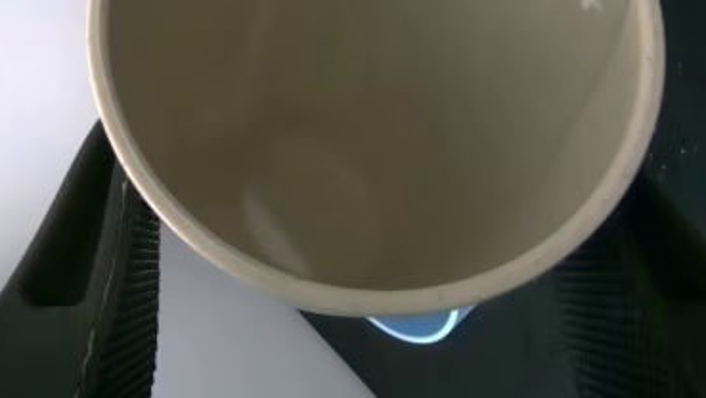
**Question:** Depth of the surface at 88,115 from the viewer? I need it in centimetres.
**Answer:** 46.1 centimetres

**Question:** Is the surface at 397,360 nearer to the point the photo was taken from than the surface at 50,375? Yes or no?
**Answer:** no

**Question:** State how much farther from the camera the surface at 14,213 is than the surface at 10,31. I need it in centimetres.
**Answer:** 12.0 centimetres

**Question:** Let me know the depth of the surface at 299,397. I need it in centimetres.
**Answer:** 54.4 centimetres

